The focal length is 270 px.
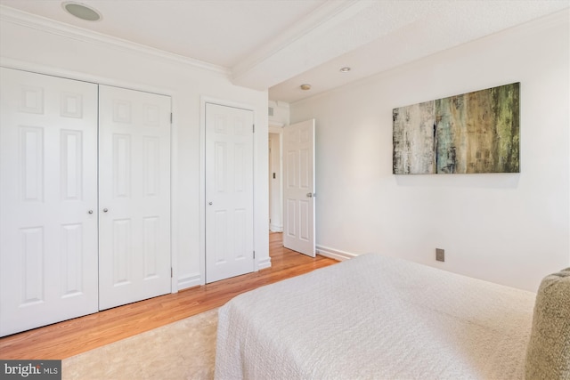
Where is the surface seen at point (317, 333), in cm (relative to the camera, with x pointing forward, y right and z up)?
(97, 12, -52)

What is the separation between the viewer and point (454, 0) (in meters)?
1.65

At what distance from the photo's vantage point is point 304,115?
4.27m

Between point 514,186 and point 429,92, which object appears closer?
point 514,186

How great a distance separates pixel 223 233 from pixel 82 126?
164 centimetres

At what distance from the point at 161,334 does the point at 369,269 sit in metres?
1.57

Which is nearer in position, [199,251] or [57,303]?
[57,303]

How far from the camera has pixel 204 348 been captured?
179 cm

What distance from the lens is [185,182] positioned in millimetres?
2781

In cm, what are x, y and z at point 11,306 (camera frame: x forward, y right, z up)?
(198, -203, -87)

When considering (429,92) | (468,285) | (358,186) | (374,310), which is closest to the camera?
(374,310)

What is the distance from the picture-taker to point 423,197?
284 centimetres

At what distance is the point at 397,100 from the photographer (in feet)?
9.92

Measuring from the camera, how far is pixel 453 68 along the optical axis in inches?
101

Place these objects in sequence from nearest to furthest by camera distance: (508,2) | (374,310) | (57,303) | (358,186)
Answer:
1. (374,310)
2. (508,2)
3. (57,303)
4. (358,186)

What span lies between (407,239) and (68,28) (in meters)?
3.70

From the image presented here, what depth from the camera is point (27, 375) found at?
1.49m

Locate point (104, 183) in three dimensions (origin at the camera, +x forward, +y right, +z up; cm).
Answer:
(233, -157, 5)

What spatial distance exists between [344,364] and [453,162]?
2395 millimetres

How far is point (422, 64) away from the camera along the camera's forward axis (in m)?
2.79

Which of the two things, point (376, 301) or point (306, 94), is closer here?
point (376, 301)

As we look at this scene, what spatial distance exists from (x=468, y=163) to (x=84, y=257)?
349cm

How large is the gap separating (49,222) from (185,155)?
1.23 meters
